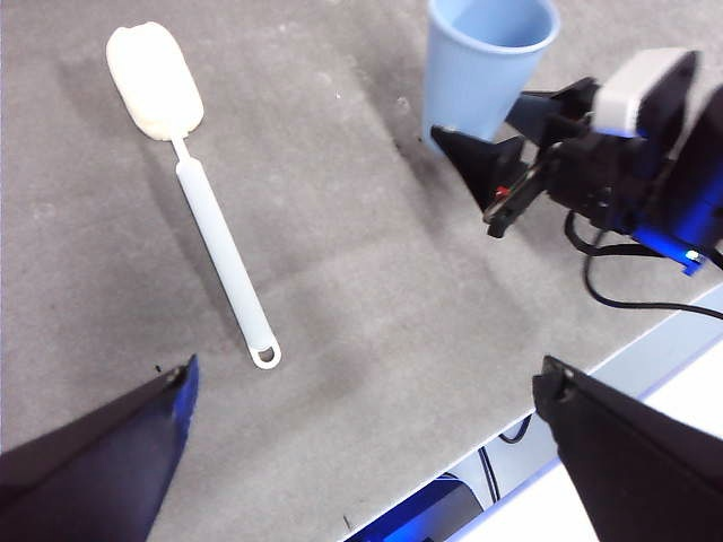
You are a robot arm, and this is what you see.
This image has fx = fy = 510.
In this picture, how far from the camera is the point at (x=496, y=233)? 361mm
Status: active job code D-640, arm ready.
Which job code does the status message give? The job code is D-640.
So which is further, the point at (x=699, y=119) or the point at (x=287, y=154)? The point at (x=287, y=154)
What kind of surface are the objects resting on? They are on a flat, grey surface with a few small marks.
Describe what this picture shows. A white long-handled brush with a soft cream head lies on a grey surface, with a light blue cup and a black robot gripper at the upper right and two dark jaws at the bottom corners.
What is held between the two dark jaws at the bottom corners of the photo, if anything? Nothing, they are empty.
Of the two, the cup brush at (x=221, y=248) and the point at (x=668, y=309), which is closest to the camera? The cup brush at (x=221, y=248)
